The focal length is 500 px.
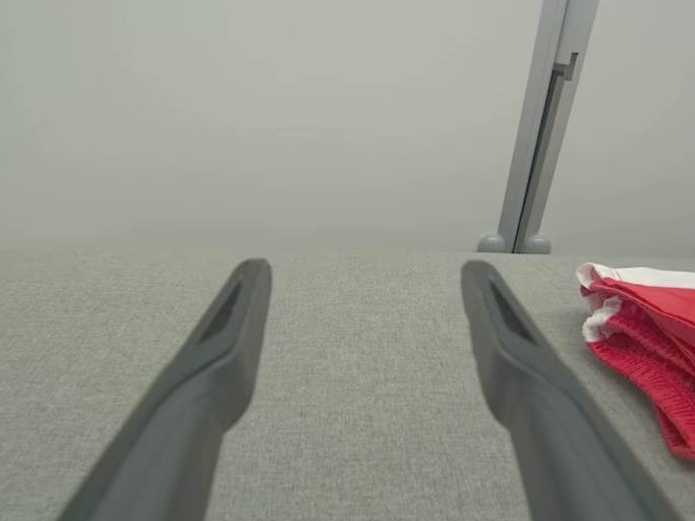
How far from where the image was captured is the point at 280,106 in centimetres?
65.7

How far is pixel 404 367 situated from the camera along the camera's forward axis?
298mm

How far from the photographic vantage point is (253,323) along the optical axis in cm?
9.1

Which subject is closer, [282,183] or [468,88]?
[468,88]

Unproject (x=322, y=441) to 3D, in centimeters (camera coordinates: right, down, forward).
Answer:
(-1.2, 8.9, 25.2)

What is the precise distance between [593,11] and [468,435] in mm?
578

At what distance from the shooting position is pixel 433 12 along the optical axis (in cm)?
59.2

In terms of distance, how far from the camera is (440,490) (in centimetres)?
22.7

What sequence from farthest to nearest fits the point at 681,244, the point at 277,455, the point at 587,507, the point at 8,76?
the point at 681,244
the point at 8,76
the point at 277,455
the point at 587,507

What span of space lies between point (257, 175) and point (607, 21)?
0.503 metres

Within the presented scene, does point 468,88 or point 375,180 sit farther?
point 375,180

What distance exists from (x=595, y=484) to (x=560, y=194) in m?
0.727

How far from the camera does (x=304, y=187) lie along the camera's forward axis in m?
0.716

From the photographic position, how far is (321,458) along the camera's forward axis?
0.243 metres

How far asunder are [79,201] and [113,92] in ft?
0.582

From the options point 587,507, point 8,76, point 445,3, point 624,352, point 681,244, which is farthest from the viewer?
point 681,244

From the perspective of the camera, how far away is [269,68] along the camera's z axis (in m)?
0.633

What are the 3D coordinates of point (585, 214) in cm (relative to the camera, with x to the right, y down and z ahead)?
(36.1, -7.1, 72.9)

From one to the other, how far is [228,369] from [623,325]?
26.3 cm

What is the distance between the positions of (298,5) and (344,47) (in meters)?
0.072

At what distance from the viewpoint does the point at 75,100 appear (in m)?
0.664

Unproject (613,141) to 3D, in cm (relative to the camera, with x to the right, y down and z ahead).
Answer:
(37.5, -16.8, 67.0)

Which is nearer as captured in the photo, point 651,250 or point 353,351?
point 353,351
